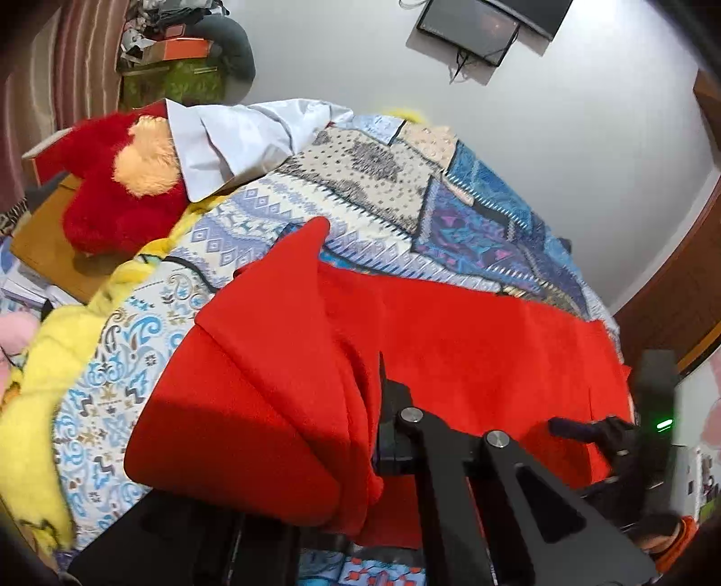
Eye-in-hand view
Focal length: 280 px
Is the point at column 235, row 135 more distant from the camera than 30 inches? True or false?
Answer:
False.
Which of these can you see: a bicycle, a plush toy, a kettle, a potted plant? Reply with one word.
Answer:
Toy
Can you tell how far the point at column 405, row 452 is from the camera, in inches? Round it.
Answer:
3 inches.
depth of the point at column 437, row 125
[inches] Round it.
Answer:
46 inches.
From the camera's point of view, which is nearer: the point at column 222, row 223 or the patchwork bedspread at column 370, row 185?
Answer:
The point at column 222, row 223.
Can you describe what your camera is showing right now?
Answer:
A red cloth is partly folded over on a bed with a patterned cover, with black gripper parts in front and a plush toy and other items around the bed.
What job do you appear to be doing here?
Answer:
I seem to be folding a piece of cloth.
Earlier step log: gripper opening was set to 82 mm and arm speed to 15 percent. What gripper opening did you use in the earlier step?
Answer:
82 mm
